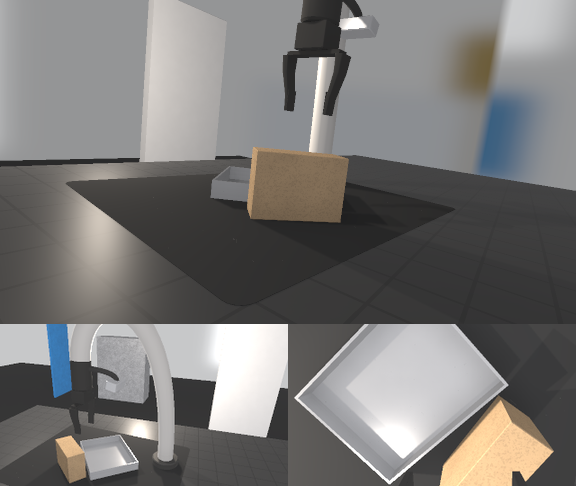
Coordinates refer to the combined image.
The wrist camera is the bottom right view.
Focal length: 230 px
Looking down from my wrist, is the box off to my left? No.
From the fingertips, how far forward (along the gripper axis) is the tray? In millimetres, please. 141
Q: Based on the wrist camera image, which vertical direction must the end effector shift to point directly at the tray? up
Forward gap along the tool axis between gripper tips and the box? In millimetres, please. 55
How far left/right must the TCP travel to sit in line with the tray? In millimetres, please. left by 76
